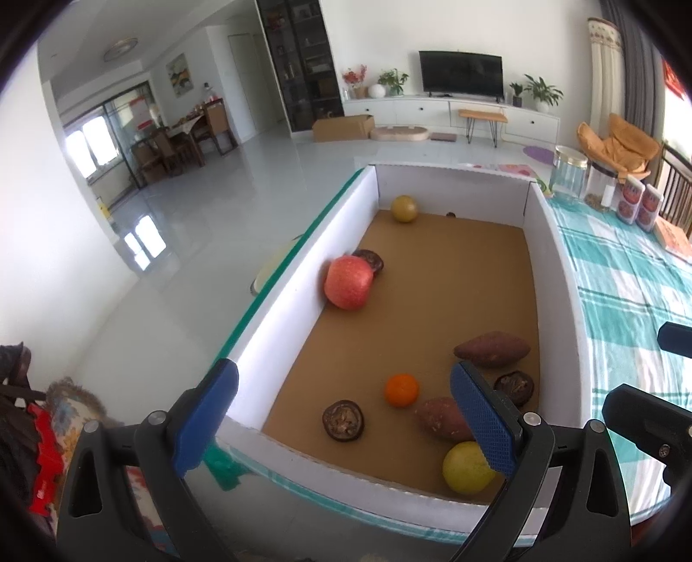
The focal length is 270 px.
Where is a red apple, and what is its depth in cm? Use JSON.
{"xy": [348, 281], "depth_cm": 31.1}
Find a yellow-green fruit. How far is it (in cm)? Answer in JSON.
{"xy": [403, 209], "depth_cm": 44.1}
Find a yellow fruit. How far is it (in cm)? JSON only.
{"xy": [467, 467], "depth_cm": 16.7}
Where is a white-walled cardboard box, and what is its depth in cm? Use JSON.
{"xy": [277, 311], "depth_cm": 25.7}
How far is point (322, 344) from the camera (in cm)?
31.9
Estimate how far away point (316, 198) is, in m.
1.797
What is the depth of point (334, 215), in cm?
34.2
